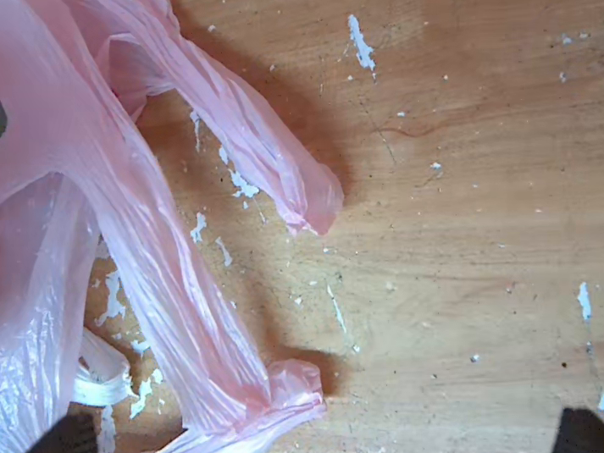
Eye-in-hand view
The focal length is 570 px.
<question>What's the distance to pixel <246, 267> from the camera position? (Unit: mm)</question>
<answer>About 295 millimetres from the camera.</answer>
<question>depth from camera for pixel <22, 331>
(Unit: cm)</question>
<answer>Around 30.7 centimetres.</answer>
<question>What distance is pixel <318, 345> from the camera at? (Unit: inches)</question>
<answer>Approximately 10.8 inches.</answer>
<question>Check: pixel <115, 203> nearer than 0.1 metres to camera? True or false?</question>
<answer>false</answer>
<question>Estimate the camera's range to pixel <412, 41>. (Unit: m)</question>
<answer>Roughly 0.250 metres from the viewpoint.</answer>
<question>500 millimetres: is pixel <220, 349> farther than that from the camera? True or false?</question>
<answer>false</answer>
